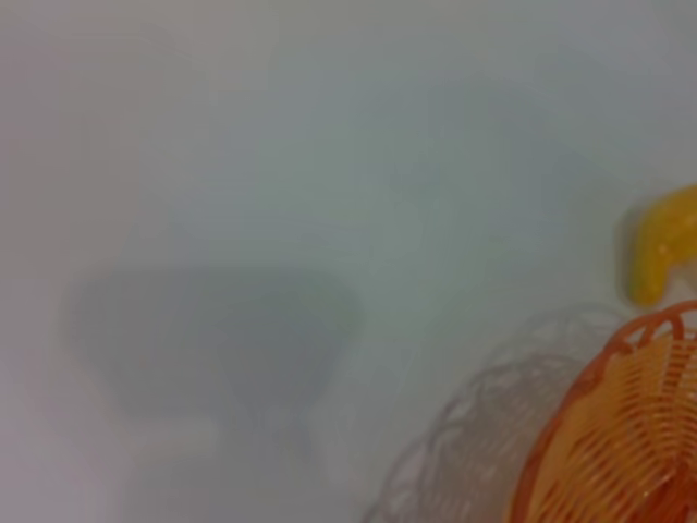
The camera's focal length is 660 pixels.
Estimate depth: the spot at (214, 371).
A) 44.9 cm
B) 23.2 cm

B)

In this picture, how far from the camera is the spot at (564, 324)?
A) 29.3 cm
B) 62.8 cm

A)

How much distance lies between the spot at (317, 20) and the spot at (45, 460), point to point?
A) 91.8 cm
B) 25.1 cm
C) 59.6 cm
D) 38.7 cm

B)

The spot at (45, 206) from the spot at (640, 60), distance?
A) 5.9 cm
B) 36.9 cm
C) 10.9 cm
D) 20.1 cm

B)

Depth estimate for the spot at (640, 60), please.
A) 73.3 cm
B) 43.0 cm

B)

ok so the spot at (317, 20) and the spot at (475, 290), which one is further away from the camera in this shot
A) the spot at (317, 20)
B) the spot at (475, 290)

A)

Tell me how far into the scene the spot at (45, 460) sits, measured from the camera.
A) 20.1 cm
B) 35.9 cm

A)

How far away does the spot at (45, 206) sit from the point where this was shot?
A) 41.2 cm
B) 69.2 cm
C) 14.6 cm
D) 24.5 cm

D)

